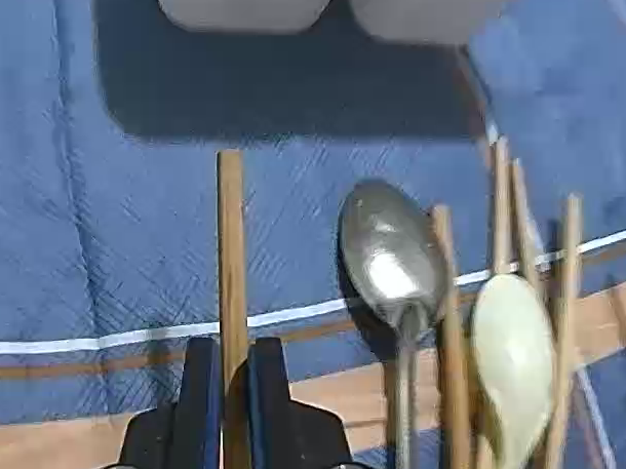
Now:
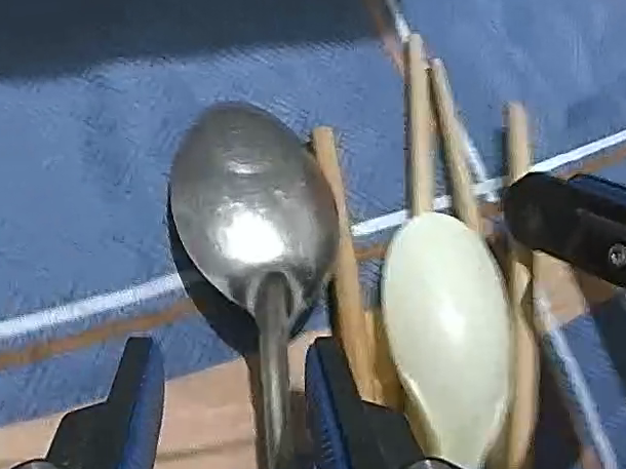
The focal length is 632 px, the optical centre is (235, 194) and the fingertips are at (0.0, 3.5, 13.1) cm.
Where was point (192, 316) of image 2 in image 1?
[351, 329]
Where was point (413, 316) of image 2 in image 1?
[492, 346]
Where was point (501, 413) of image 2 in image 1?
[544, 422]
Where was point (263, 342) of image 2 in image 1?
[399, 352]
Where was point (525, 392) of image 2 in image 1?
[561, 409]
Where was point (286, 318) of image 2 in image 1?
[415, 337]
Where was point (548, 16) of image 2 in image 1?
[597, 126]
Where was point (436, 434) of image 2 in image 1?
[503, 432]
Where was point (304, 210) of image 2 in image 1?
[428, 263]
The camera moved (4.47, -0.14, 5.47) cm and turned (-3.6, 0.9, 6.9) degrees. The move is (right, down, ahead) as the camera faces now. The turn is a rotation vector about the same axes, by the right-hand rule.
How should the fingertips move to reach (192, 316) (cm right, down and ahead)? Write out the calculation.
In image 1: (351, 329)
Lens distortion: small
With the camera's turn undone = (351, 329) rotated by (3.6, -0.9, -6.9) degrees = (352, 274)
Parallax in x = 352 − 192 = 160 px
Pixels from centre = 352 − 235 = 117 px
Depth = (focal length × move right − pixels from centre × move ahead) / parallax = (632 × 4.47 − 117 × 5.47) / 160 = (2825.04 − 639.99) / 160 = 2185.05 / 160 = 13.7 cm
Right of the camera = (x − centre x) × depth / focal length = (192 − 235) × 13.7 / 632 = -0.9 cm
Down from the camera = (y − centre y) × depth / focal length = (316 − 194) × 13.7 / 632 = 2.6 cm
From the fingertips = (right, down, depth) − fingertips = (-0.9, 2.6, 13.7) − (0.0, 3.5, 13.1) = (-0.9, -0.9, 0.6) cm
If I closed now, would that point be between the fingertips? maybe
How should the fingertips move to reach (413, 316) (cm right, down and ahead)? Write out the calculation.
In image 1: (492, 346)
Lens distortion: too large to triangulate
Depth by eye ≈ 13.8 cm
Right of the camera ≈ 4.0 cm
Down from the camera ≈ 2.8 cm
From the fingertips = (right, down, depth) − fingertips = (4.0, 2.8, 13.8) − (0.0, 3.5, 13.1) = (4.0, -0.7, 0.7) cm
If I closed now, would that point be between the fingertips? maybe
